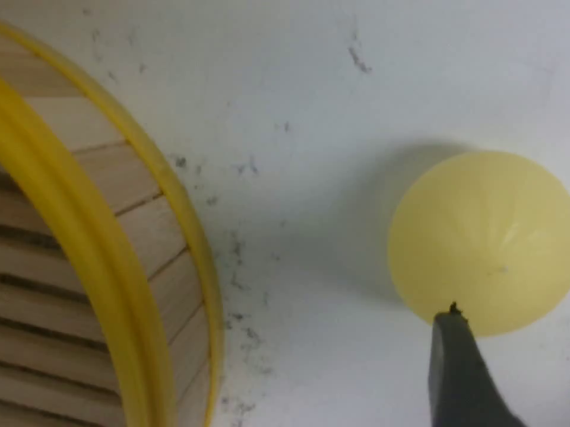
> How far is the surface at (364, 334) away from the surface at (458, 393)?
10.8cm
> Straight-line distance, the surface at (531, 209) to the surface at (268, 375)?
11.0cm
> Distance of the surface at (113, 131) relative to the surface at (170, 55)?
3.3cm
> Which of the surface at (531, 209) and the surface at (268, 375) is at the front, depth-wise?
the surface at (531, 209)
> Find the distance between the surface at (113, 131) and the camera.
17.0cm
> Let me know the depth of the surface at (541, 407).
18.6cm
